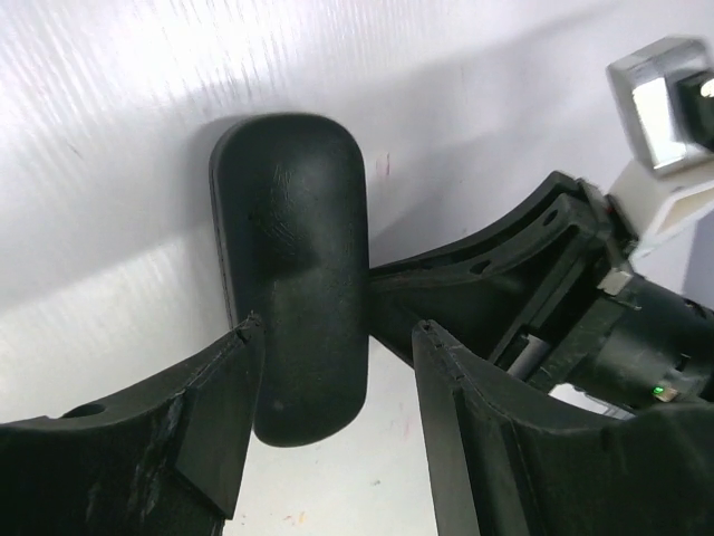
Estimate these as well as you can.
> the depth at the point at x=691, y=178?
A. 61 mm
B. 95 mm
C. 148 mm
C
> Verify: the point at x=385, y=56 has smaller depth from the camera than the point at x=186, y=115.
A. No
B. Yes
A
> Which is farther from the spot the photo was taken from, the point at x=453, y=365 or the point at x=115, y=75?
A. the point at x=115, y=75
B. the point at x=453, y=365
A
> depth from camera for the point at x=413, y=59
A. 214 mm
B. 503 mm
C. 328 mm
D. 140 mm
A
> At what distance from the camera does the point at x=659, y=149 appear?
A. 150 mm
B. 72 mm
A
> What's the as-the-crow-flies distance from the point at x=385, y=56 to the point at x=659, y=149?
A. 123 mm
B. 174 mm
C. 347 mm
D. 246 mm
A
